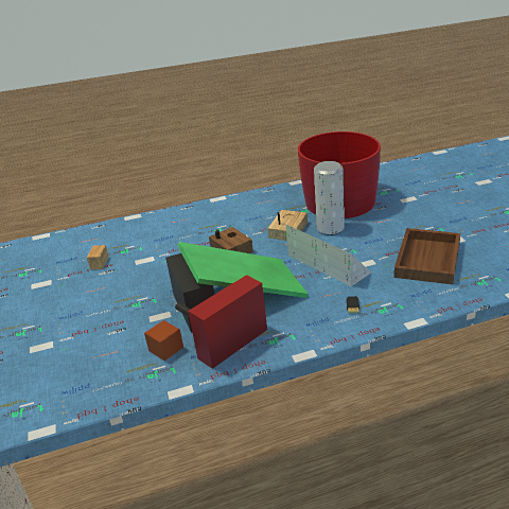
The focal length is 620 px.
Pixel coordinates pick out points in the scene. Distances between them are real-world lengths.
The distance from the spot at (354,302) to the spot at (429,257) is 8 inches.
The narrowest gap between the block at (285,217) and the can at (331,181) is 1 inch.
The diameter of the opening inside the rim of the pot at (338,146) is 6 inches.
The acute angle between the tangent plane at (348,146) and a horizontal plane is 87 degrees.
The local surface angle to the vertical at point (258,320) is 0 degrees.
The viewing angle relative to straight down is 58 degrees.
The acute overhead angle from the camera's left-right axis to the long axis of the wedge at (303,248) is 48 degrees.
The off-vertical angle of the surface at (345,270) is 0 degrees.
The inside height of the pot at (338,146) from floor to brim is 5 inches.
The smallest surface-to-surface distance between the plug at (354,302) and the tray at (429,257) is 3 inches.
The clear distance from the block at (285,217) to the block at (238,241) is 2 inches.
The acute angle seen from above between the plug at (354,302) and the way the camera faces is 8 degrees.
